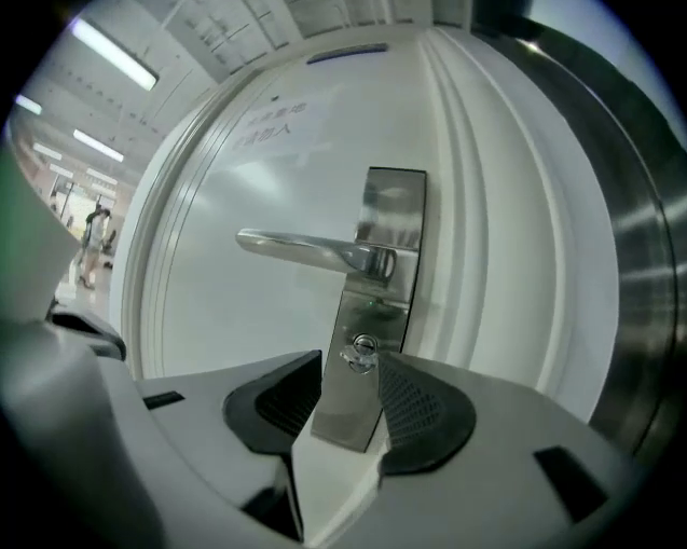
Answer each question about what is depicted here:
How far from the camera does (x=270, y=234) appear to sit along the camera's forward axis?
12.2cm

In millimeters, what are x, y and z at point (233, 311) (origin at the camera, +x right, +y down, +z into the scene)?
(-158, 53, 205)

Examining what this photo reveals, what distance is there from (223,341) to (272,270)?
0.139m

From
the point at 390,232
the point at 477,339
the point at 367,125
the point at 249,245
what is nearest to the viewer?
the point at 477,339

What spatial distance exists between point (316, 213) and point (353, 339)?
15.1 cm

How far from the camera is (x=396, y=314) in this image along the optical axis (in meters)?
0.140

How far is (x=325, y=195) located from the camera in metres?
0.193

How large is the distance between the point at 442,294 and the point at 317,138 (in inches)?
11.15

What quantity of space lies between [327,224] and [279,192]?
0.333 feet

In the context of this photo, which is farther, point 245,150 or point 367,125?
point 245,150

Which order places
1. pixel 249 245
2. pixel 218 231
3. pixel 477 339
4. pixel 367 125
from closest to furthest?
pixel 477 339 < pixel 249 245 < pixel 367 125 < pixel 218 231

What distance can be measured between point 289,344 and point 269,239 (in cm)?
12.2

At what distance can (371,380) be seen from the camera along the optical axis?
13.9 centimetres

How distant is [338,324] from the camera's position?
0.159m

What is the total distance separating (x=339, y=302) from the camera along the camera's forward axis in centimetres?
16.8

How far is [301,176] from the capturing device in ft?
0.687

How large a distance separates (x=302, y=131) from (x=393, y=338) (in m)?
0.347

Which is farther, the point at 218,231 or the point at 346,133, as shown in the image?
the point at 218,231

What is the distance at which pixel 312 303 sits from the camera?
17.6 cm

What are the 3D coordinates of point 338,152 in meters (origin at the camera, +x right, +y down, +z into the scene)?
(-0.008, -0.174, 0.200)

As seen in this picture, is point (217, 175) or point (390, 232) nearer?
point (390, 232)

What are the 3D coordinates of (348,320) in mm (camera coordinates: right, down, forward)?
(5, 45, 154)

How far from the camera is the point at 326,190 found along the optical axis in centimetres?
19.4
